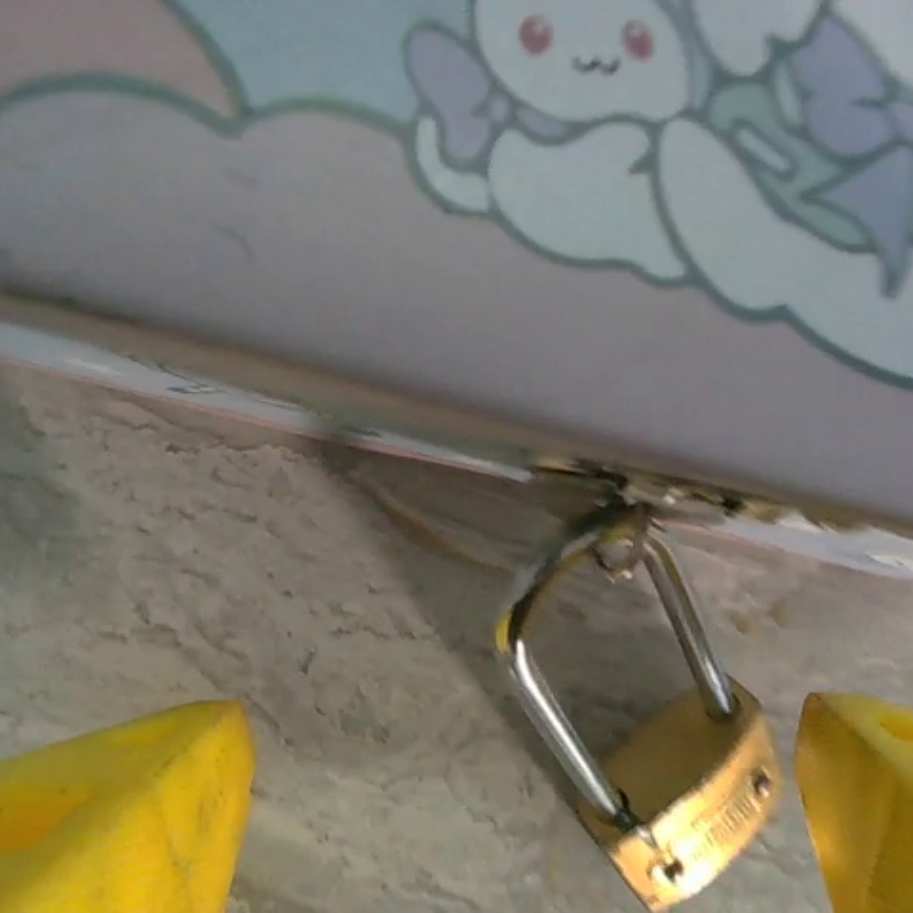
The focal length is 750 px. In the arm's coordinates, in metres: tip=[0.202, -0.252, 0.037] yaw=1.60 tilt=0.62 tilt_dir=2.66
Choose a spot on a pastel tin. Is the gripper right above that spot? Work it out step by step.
Pastel tin: pixel (272, 210)
Going straight down, the gripper lands at: (519, 738)
Offset right in the image ≈ -0.031 m
Offset up in the image ≈ 0.043 m
Image right, in the arm's axes = (cos(yaw), sin(yaw)) = (cos(1.60), sin(1.60)) = (-0.029, 1.000)
Image up, in the arm's axes = (-sin(yaw), cos(yaw)) = (-1.000, -0.029)
Move = offset right × image right + offset up × image up = -0.031 × (-0.029, 1.000) + 0.043 × (-1.000, -0.029) = (-0.042, -0.032) m
New position = tip + move = (0.202, -0.252) + (-0.042, -0.032) = (0.160, -0.284) m
Length of the move = √((-0.042)² + (-0.032)²) = 0.053 m
Lined up (within 0.02 m)? 0.053 ≥ 0.02, so no
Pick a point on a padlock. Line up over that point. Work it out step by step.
Padlock: pixel (681, 799)
Going straight down, the gripper lands at: (519, 738)
Offset right in the image ≈ 0.024 m
Offset up in the image ≈ -0.012 m
Image right, in the arm's axes = (cos(yaw), sin(yaw)) = (cos(1.60), sin(1.60)) = (-0.029, 1.000)
Image up, in the arm's axes = (-sin(yaw), cos(yaw)) = (-1.000, -0.029)
Move = offset right × image right + offset up × image up = 0.024 × (-0.029, 1.000) + (-0.012) × (-1.000, -0.029) = (0.011, 0.024) m
New position = tip + move = (0.202, -0.252) + (0.011, 0.024) = (0.213, -0.228) m
Length of the move = √(0.011² + 0.024²) = 0.026 m
Lined up already (within 0.02 m)? 0.026 ≥ 0.02, so no
